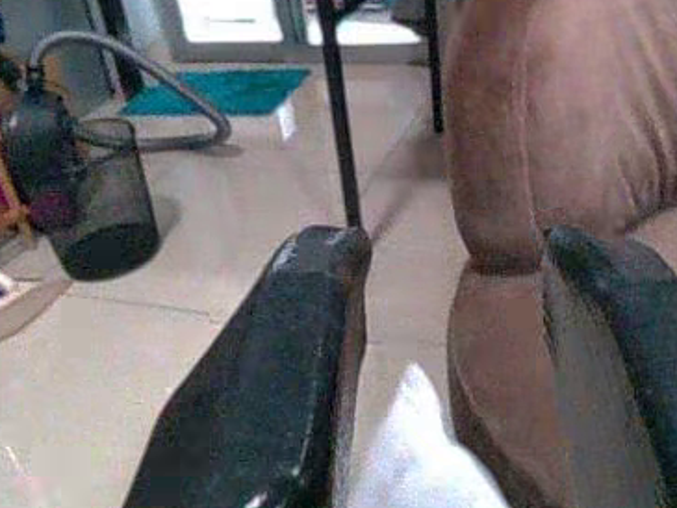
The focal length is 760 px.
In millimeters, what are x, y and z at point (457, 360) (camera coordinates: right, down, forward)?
(106, 94, 670)

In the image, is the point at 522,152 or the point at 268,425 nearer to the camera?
the point at 268,425

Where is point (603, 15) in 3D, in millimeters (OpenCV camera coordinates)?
(248, -222, 668)

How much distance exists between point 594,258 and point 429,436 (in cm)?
53.6

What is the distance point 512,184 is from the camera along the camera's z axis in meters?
0.66

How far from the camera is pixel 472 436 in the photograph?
0.63 metres

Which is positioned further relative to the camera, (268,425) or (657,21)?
(657,21)

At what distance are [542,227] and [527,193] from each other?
3.8 centimetres

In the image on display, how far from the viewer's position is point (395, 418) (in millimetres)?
627

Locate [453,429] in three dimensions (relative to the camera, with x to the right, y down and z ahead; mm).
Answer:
(99, 149, 653)

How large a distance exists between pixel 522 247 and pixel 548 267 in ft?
1.98

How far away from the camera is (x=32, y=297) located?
4.474ft

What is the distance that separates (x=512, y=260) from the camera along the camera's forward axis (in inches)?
27.63

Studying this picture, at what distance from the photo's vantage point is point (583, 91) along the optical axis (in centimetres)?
65.8

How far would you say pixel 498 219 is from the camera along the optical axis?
0.68 m

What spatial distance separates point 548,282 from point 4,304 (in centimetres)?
135.0

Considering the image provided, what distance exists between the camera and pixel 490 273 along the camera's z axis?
0.73m

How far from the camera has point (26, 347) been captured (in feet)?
4.32

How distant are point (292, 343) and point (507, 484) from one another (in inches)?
22.17

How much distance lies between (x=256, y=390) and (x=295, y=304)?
0.039 ft
